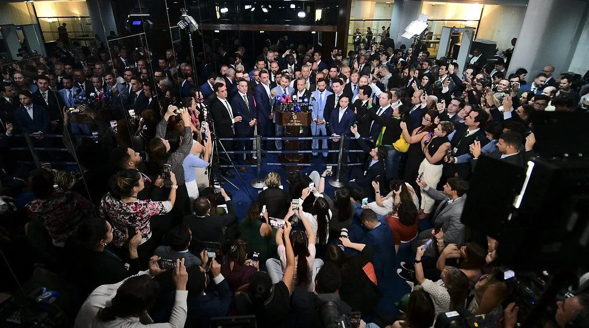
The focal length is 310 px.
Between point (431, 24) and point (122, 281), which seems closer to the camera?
point (122, 281)

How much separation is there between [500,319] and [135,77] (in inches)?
220

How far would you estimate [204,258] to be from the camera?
2.76 metres

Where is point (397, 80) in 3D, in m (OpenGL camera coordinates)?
(2.35, 1.89, -7.00)

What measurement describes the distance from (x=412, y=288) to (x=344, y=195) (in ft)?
4.49

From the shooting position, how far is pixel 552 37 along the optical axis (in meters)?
8.73

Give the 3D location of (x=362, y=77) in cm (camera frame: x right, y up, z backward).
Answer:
(139, 177, -632)

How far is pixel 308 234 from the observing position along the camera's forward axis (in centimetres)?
314

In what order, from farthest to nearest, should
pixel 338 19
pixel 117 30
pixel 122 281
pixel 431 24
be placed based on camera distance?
1. pixel 431 24
2. pixel 338 19
3. pixel 117 30
4. pixel 122 281

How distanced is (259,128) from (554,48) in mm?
9016

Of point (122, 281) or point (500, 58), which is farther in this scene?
point (500, 58)

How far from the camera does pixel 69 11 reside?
3160 millimetres

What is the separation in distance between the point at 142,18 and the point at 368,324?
17.8ft

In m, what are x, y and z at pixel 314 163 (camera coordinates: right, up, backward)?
(0.39, 0.02, -6.07)

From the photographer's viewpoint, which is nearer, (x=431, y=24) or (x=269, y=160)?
(x=269, y=160)

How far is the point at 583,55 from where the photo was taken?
962cm

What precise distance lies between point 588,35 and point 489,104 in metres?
7.24

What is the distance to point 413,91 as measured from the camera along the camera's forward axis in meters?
7.10

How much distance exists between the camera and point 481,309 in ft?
8.07

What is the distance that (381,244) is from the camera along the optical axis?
3.16 metres

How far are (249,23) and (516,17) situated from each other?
12793mm

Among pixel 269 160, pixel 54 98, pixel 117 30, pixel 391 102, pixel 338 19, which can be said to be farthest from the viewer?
pixel 338 19

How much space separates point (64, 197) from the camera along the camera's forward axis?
2.82 metres
